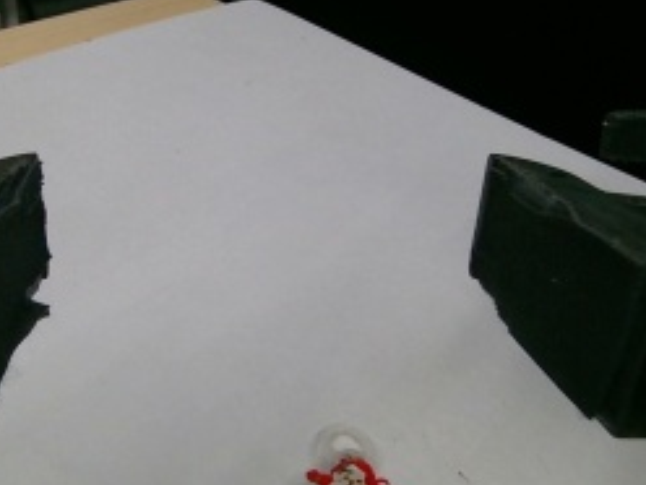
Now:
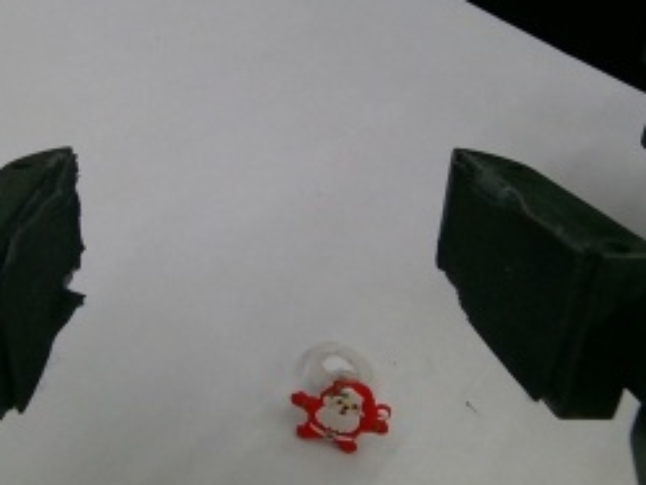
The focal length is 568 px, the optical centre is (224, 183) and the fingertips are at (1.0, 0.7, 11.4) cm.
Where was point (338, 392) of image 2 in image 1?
[344, 468]
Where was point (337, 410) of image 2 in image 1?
out of view
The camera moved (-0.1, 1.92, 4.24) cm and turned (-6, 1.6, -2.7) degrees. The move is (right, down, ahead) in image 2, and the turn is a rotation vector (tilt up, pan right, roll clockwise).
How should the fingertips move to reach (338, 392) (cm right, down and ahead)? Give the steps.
In image 1: (344, 468)
Lens distortion: small
Without the rotation = (344, 468) rotated by (6, -1.6, 2.7) degrees = (311, 400)
Parallax in x = 311 - 338 = -27 px
Pixels from centre = 311 - 224 = 87 px
Depth = (focal length * move right - pixels from centre * move ahead) / parallax = (568 * (-0.1) - 87 * 4.24) / (-27) = (-56.8 - 368.88) / (-27) = -425.68 / (-27) = 15.8 cm
Right of the camera = (x - centre x) * depth / focal length = (338 - 224) * 15.8 / 568 = 3.2 cm
Down from the camera = (y - centre y) * depth / focal length = (392 - 183) * 15.8 / 568 = 5.8 cm
Offset = (right, down, depth) - fingertips = (3.2, 5.8, 15.8) - (1.0, 0.7, 11.4) = (2.2, 5.1, 4.4) cm
Between the fingers? no
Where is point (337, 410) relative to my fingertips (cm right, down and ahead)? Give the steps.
In image 1: out of view, so can't triangulate
Depth by eye ≈ 16.2 cm
Right of the camera = (x - centre x) * depth / focal length = (337 - 224) * 16.2 / 568 = 3.2 cm
Down from the camera = (y - centre y) * depth / focal length = (410 - 183) * 16.2 / 568 = 6.5 cm
Offset = (right, down, depth) - fingertips = (3.2, 6.5, 16.2) - (1.0, 0.7, 11.4) = (2.2, 5.8, 4.8) cm
Between the fingers? no
